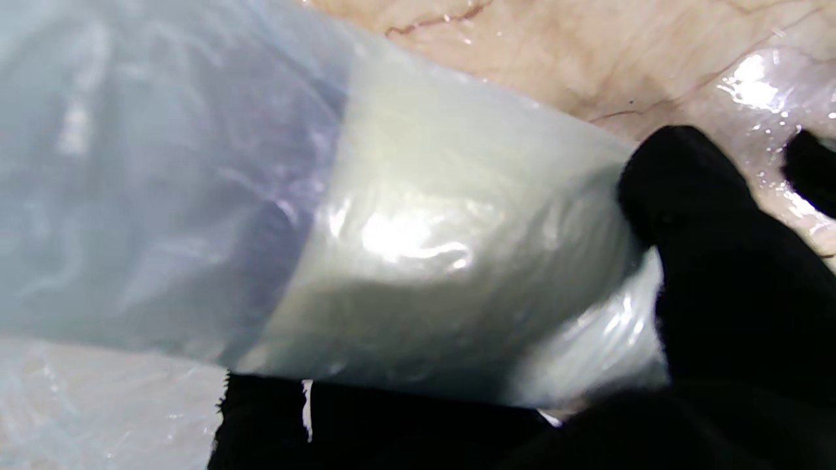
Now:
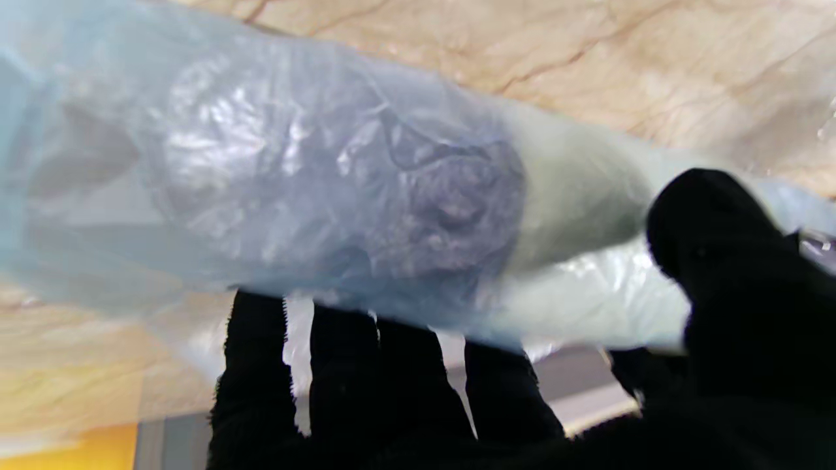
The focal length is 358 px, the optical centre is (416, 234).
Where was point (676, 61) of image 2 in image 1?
[601, 50]
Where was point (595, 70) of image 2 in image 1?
[504, 42]
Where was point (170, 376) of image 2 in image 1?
out of view
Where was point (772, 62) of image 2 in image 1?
[707, 76]
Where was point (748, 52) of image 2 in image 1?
[681, 56]
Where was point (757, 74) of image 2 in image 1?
[692, 89]
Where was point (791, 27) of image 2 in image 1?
[723, 32]
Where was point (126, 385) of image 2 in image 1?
out of view
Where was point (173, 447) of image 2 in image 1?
out of view
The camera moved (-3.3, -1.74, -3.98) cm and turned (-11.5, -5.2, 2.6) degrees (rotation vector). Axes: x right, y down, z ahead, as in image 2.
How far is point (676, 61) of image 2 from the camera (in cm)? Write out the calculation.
In image 1: (601, 50)
Lens distortion: small
With the camera's turn undone = (601, 50) rotated by (11.5, 5.2, -2.6) degrees = (664, -79)
Disparity in y = -79 − 61 = -140 px
Pixels from centre = -79 − 234 = -313 px
Depth = (focal length × move down − pixels from centre × move ahead) ÷ disparity = (358 × (-1.74) − (-313) × (-3.98)) ÷ (-140) = (-622.92 − 1245.74) ÷ (-140) = -1868.66 ÷ (-140) = 13.3 cm
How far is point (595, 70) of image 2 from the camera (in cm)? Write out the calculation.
In image 1: (504, 42)
Lens distortion: small
With the camera's turn undone = (504, 42) rotated by (11.5, 5.2, -2.6) degrees = (543, -77)
Disparity in y = -77 − 70 = -147 px
Pixels from centre = -77 − 234 = -311 px
Depth = (focal length × move down − pixels from centre × move ahead) ÷ disparity = (358 × (-1.74) − (-311) × (-3.98)) ÷ (-147) = (-622.92 − 1237.78) ÷ (-147) = -1860.7 ÷ (-147) = 12.7 cm
